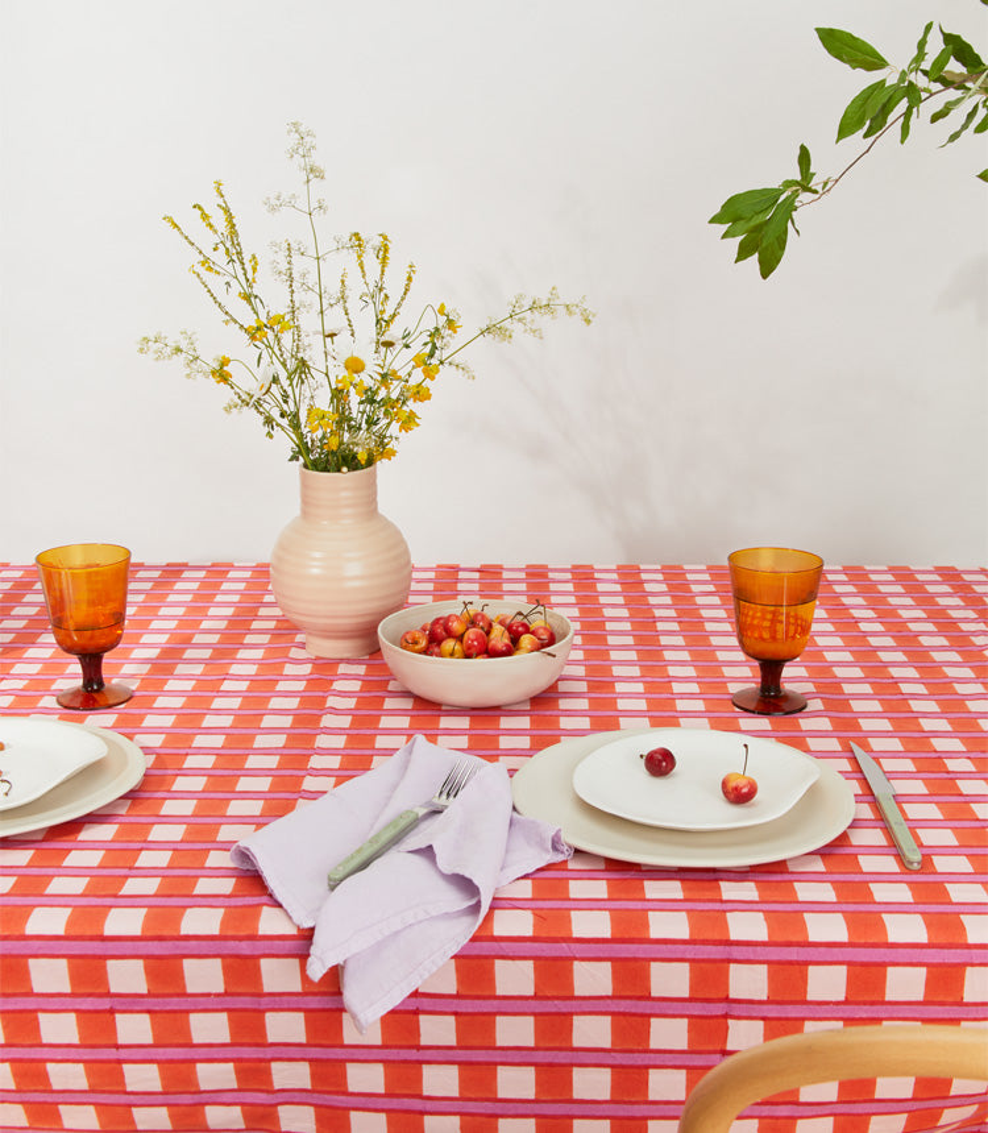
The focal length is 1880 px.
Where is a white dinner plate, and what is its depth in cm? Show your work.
Location: (675, 845)
Edge pixels: (514, 800), (838, 834)
Apparent size = sqrt((838 - 514)^2 + (834 - 800)^2) = 326 px
Actual size: about 25.8 cm
Depth = focal length * actual size / apparent size = 1880 * 25.8 / 326 = 148.8 cm
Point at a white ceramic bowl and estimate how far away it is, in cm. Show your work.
Location: (472, 672)
Edge pixels: (381, 651), (561, 667)
Apparent size = sqrt((561 - 381)^2 + (667 - 651)^2) = 181 px
Actual size: about 16.4 cm
Depth = focal length * actual size / apparent size = 1880 * 16.4 / 181 = 170.3 cm
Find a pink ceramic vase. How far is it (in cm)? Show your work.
Location: (340, 564)
Edge pixels: (340, 472), (340, 658)
Apparent size = 658 - 472 = 186 px
Actual size: about 18.4 cm
Depth = focal length * actual size / apparent size = 1880 * 18.4 / 186 = 186.0 cm
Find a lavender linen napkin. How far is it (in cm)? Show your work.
Location: (403, 880)
Edge pixels: (295, 922), (514, 812)
Apparent size = sqrt((514 - 295)^2 + (922 - 812)^2) = 245 px
Actual size: about 18.7 cm
Depth = focal length * actual size / apparent size = 1880 * 18.7 / 245 = 143.5 cm
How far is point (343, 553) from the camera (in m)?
1.852
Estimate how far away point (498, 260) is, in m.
2.574
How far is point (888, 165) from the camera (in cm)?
253.1
